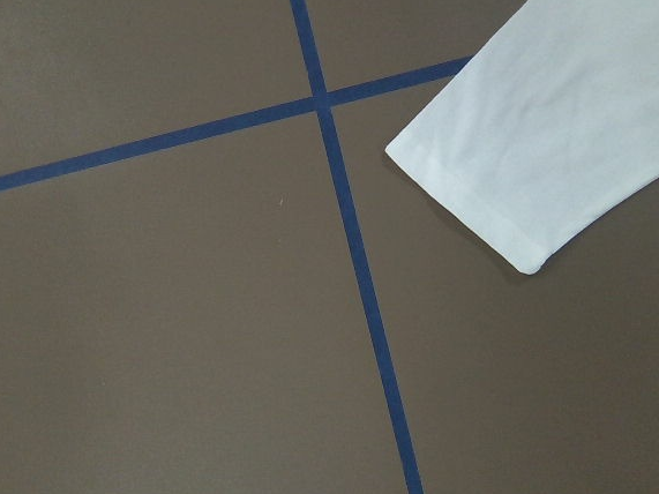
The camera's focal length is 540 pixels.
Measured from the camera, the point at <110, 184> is 37.6 cm away.
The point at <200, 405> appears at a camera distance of 37.3 cm.
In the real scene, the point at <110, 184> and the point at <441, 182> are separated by 22.7 cm, point to point.
